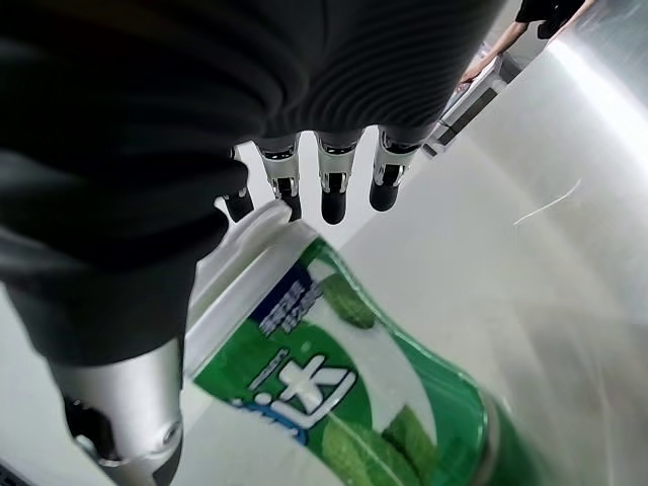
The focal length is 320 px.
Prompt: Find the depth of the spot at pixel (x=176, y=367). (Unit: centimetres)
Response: The camera is separated from the spot at pixel (x=176, y=367) by 7.2 cm.

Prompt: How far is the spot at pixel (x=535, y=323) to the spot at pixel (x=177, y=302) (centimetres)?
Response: The vector from the spot at pixel (x=535, y=323) to the spot at pixel (x=177, y=302) has a length of 17.5 cm.

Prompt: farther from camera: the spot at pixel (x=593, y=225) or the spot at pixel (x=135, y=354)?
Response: As for the spot at pixel (x=593, y=225) and the spot at pixel (x=135, y=354), the farther away is the spot at pixel (x=593, y=225).

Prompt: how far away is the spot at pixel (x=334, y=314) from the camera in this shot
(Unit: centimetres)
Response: Seen from the camera, the spot at pixel (x=334, y=314) lies at a depth of 9.6 cm.

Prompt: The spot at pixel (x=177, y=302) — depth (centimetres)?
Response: The spot at pixel (x=177, y=302) has a depth from the camera of 6.2 cm.

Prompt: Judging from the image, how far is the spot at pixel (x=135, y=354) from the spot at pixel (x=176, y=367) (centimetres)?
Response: Taking depth into account, the spot at pixel (x=135, y=354) and the spot at pixel (x=176, y=367) are 1.3 cm apart.

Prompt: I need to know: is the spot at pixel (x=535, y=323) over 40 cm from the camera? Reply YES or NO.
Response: NO

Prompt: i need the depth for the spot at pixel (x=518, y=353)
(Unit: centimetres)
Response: The spot at pixel (x=518, y=353) sits 16.0 cm from the camera.

